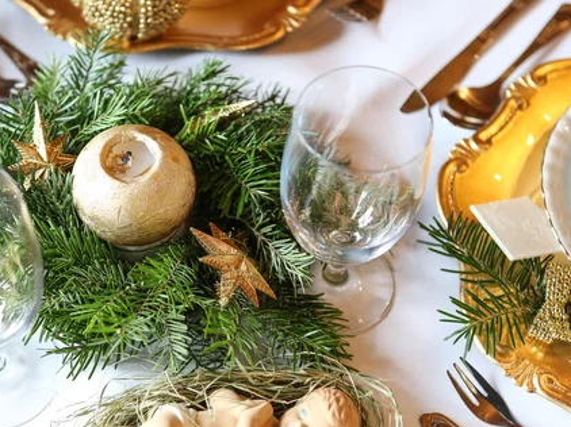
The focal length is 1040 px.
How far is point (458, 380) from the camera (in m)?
0.780
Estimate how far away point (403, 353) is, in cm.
79.6
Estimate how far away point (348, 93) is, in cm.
79.4
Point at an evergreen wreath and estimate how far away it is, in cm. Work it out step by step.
Pixel: (175, 276)
Edges: (29, 89), (321, 365)
Size in pixels = √((321 − 29)² + (365 − 89)²) = 402 px
Real size ≈ 30.5 cm
Depth = focal length × real size / size in pixels = 1040 × 30.5 / 402 = 78.9 cm
